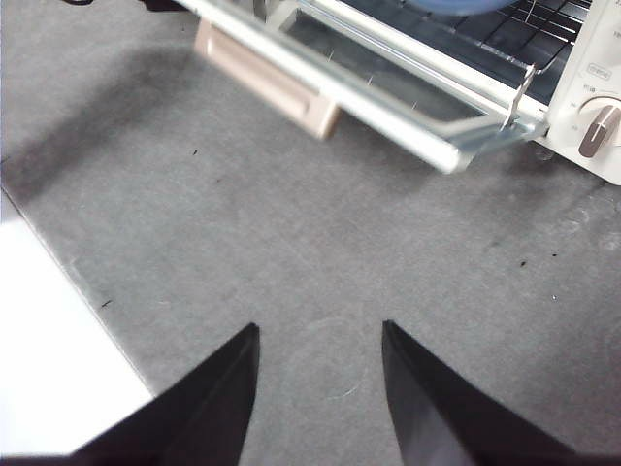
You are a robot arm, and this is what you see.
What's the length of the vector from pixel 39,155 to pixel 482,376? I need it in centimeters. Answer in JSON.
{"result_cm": 45.7}
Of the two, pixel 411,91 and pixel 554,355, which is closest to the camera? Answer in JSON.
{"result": "pixel 554,355"}
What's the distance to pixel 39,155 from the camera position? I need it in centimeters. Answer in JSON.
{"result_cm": 44.7}
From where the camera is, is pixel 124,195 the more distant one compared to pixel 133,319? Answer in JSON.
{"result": true}
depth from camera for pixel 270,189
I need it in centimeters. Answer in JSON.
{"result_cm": 38.6}
